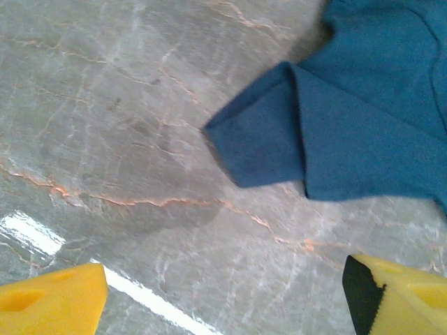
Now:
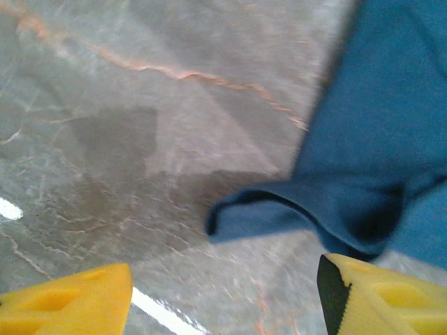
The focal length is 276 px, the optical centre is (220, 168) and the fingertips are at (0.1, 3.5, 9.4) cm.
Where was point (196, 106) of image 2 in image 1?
[175, 222]
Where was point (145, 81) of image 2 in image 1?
[137, 211]
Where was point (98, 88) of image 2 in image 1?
[105, 223]
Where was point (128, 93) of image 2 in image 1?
[125, 221]
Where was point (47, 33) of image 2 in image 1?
[68, 194]
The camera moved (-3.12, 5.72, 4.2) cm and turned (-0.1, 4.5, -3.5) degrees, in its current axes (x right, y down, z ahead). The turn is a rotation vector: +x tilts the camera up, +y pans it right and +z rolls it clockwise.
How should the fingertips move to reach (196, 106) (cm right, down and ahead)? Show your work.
Same point in image 1: (175, 222)
Lens distortion: small
Without the rotation = (175, 222) rotated by (0.1, -4.5, 3.5) degrees = (149, 219)
Parallax in y = 219 - 106 = 113 px
Pixels from centre = 219 - 168 = 51 px
Depth = (focal length * move down - pixels from centre * move ahead) / parallax = (276 * 5.72 - 51 * 4.2) / 113 = (1578.72 - 214.2) / 113 = 1364.52 / 113 = 12.1 cm
Right of the camera = (x - centre x) * depth / focal length = (196 - 220) * 12.1 / 276 = -1.1 cm
Down from the camera = (y - centre y) * depth / focal length = (106 - 168) * 12.1 / 276 = -2.7 cm
Offset = (right, down, depth) - fingertips = (-1.1, -2.7, 12.1) - (0.1, 3.5, 9.4) = (-1.2, -6.2, 2.7) cm
If I closed now, would that point be between the fingertips? no
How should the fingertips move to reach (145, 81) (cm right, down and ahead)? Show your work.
Same point in image 1: (137, 211)
Lens distortion: small
Without the rotation = (137, 211) rotated by (0.1, -4.5, 3.5) degrees = (110, 206)
Parallax in y = 206 - 81 = 125 px
Pixels from centre = 206 - 168 = 38 px
Depth = (focal length * move down - pixels from centre * move ahead) / parallax = (276 * 5.72 - 38 * 4.2) / 125 = (1578.72 - 159.6) / 125 = 1419.12 / 125 = 11.4 cm
Right of the camera = (x - centre x) * depth / focal length = (145 - 220) * 11.4 / 276 = -3.1 cm
Down from the camera = (y - centre y) * depth / focal length = (81 - 168) * 11.4 / 276 = -3.6 cm
Offset = (right, down, depth) - fingertips = (-3.1, -3.6, 11.4) - (0.1, 3.5, 9.4) = (-3.2, -7.1, 2.0) cm
If I closed now, would that point be between the fingertips? no
